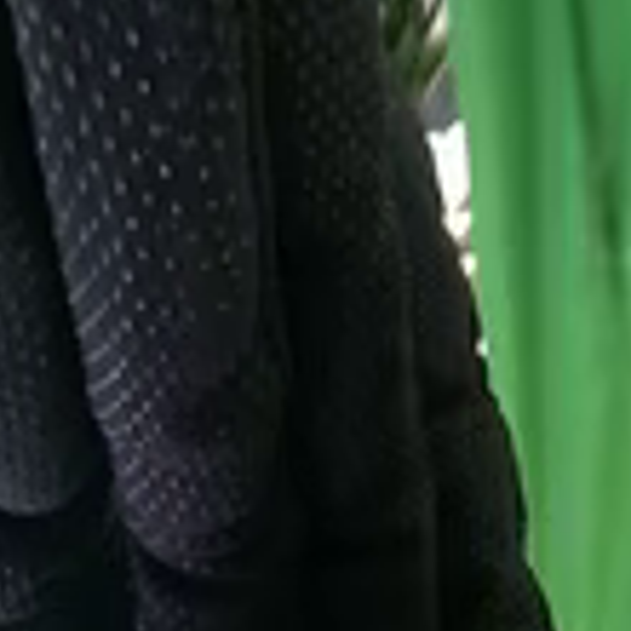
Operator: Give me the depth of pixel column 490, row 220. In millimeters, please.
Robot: roughly 1439 mm
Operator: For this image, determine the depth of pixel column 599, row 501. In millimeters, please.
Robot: roughly 1378 mm
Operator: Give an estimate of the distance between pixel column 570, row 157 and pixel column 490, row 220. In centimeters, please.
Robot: roughly 18.3 cm
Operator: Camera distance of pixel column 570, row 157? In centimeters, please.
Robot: roughly 132.8 cm
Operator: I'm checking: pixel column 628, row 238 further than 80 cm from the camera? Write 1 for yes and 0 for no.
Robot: 1
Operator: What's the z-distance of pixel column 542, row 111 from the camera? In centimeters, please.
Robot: roughly 135.5 cm
